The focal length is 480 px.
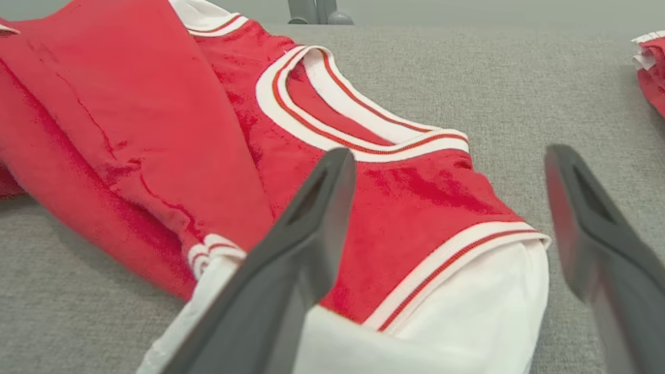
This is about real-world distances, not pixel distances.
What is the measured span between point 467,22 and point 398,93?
0.422m

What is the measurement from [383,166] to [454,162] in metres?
0.036

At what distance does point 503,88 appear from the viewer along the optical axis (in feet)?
0.985

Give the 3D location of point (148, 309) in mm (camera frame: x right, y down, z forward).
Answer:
(-71, 47, 214)

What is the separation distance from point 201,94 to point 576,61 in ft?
0.850

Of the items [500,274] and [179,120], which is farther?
[179,120]

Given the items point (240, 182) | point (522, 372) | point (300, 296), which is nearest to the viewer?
point (300, 296)

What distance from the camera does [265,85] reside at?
29.1cm

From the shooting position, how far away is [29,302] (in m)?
0.223

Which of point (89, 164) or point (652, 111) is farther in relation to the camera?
point (652, 111)

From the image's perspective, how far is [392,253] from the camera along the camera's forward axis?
207mm

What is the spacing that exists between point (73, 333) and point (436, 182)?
159 millimetres

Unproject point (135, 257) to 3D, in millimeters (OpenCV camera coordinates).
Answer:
(-75, 26, 208)

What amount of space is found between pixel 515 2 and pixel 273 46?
17.33 inches

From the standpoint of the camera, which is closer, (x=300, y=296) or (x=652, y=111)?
(x=300, y=296)

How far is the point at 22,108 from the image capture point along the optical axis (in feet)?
0.786

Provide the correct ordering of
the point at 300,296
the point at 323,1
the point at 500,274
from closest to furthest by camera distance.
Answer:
1. the point at 300,296
2. the point at 500,274
3. the point at 323,1

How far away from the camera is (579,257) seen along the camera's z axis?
0.082 meters

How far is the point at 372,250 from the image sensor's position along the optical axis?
0.211 meters

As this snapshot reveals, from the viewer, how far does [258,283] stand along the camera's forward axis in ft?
0.265

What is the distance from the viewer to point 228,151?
9.02 inches

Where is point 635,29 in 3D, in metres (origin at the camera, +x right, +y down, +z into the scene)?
(0.441, -0.228, 0.608)

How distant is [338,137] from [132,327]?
0.400ft
